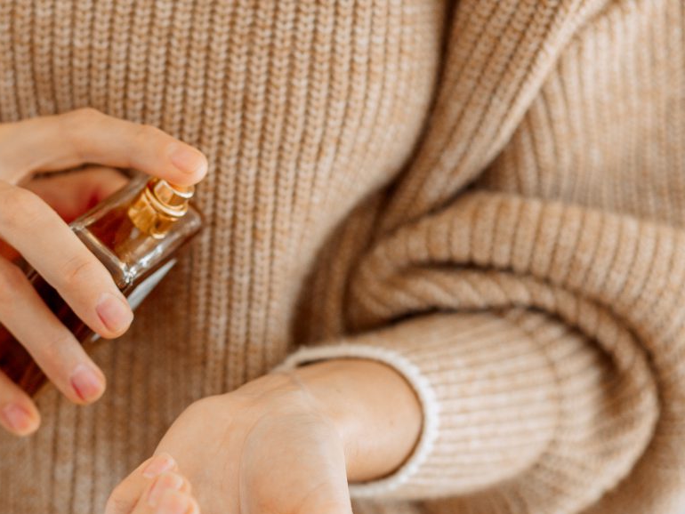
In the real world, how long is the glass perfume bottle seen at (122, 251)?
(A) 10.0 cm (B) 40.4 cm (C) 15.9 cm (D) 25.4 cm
(A)
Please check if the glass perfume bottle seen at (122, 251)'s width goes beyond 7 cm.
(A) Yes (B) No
(B)
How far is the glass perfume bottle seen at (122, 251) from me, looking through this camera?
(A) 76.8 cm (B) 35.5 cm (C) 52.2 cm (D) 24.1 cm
(C)
